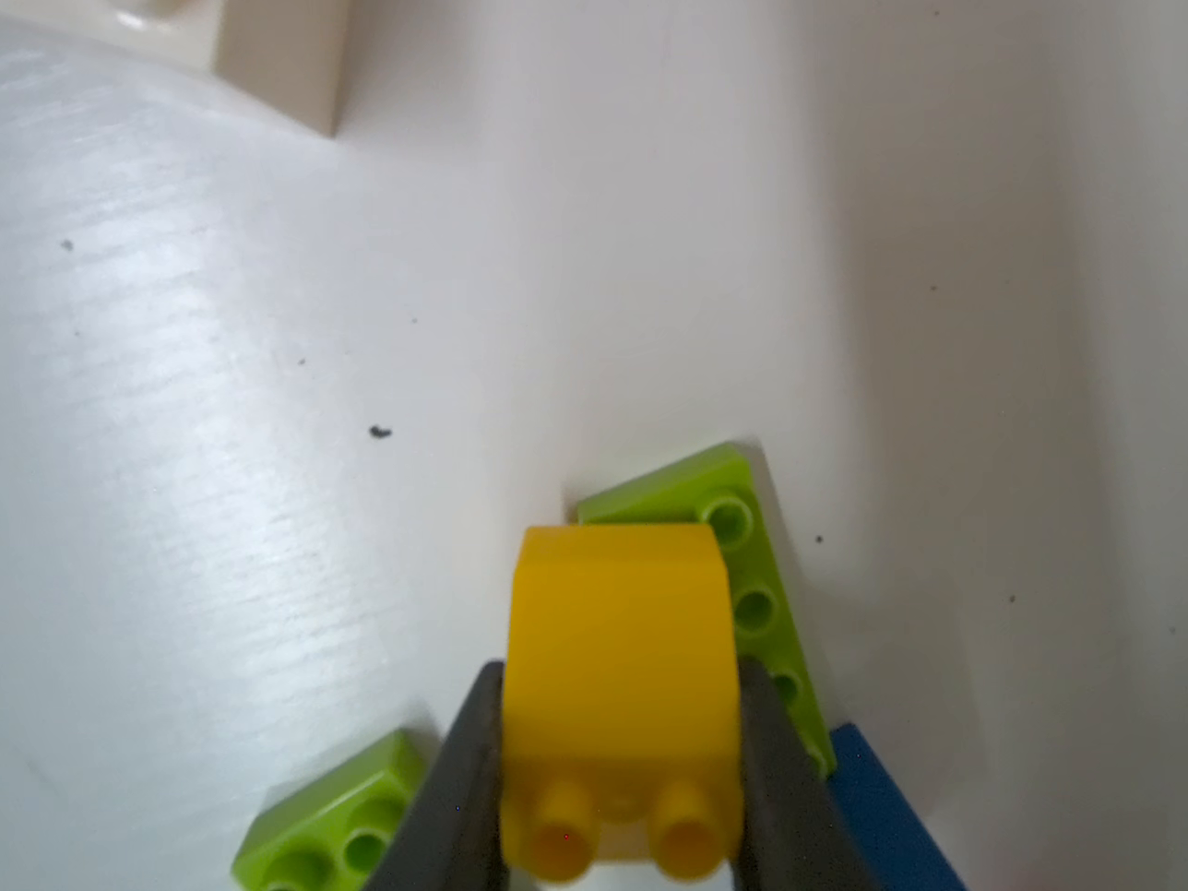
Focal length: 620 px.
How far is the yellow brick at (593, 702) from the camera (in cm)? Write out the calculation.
True size ≈ 3.1 cm
Endpoints: (503, 704), (739, 701)
Size in the image = √((739 - 503)² + (704 - 701)²) = 236 px
Distance = focal length · true size / size in the image = 620 · 3.1 / 236 = 8.1 cm
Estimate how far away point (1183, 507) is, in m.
0.135
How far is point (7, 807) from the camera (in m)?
0.105
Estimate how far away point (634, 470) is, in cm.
11.4
